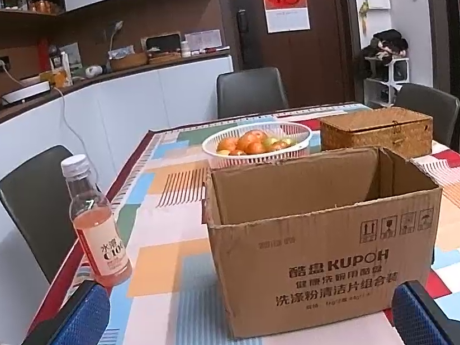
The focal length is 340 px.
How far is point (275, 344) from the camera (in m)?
0.350
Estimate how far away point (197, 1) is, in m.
2.124
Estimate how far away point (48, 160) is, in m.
0.932
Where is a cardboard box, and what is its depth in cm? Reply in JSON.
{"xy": [314, 240], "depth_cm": 30.9}
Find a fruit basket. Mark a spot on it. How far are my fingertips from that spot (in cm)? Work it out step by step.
Where the fingertips would meet: pixel (249, 275), depth ≈ 13.1 cm
Fruit basket: pixel (289, 132), depth ≈ 88.4 cm
Forward = object depth − fingertip depth = 88.4 − 13.1 = 75.3 cm
Right of the fingertips ≈ 10.2 cm
Down from the fingertips ≈ -17.5 cm
Straight-line distance = √(forward² + right² + down²) = √(75.3² + 10.2² + (-17.5)²) = 78.0 cm
